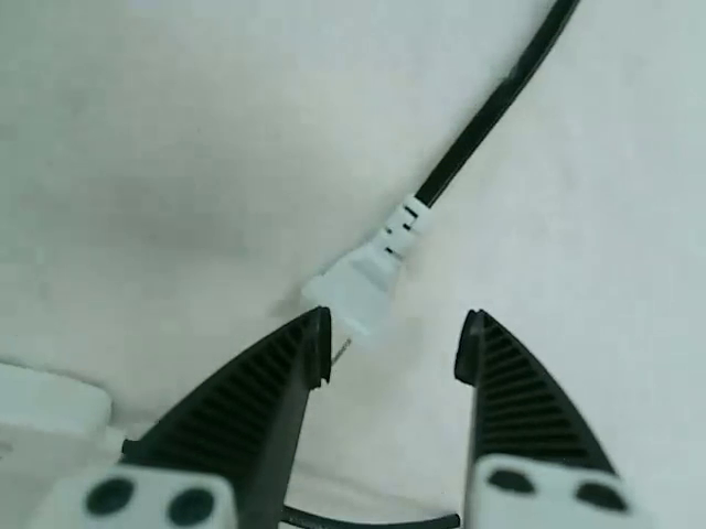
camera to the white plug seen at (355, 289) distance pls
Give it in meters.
0.143 m

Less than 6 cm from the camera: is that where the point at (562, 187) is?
no

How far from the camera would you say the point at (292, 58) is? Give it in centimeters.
11.4 cm

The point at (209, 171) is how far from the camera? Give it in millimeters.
127 mm

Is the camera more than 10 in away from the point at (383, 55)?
no

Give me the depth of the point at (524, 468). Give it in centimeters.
7.8 cm

